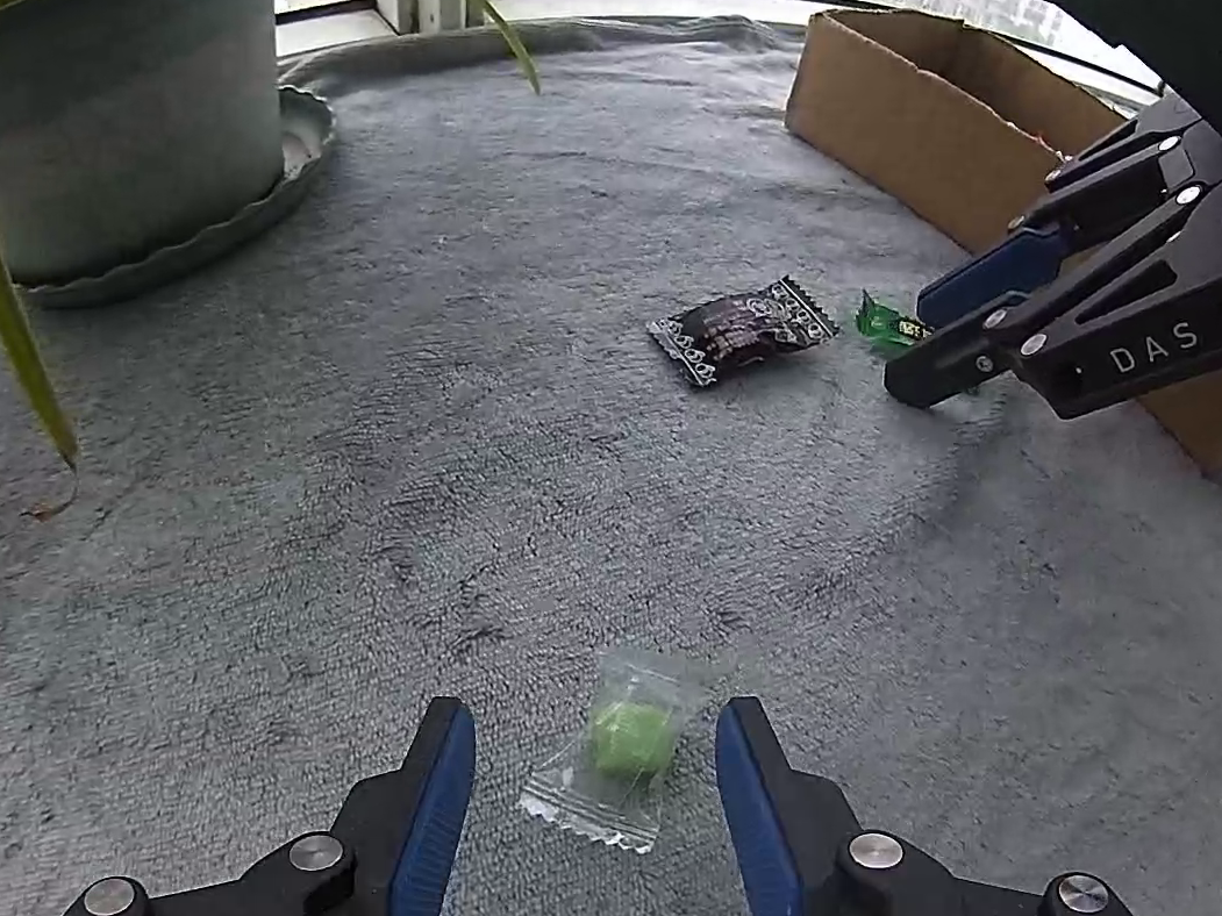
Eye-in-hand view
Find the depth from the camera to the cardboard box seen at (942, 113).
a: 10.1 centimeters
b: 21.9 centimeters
b
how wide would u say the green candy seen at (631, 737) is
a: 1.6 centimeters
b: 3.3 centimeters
a
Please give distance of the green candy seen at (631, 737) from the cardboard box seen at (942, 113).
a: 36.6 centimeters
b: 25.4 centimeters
b
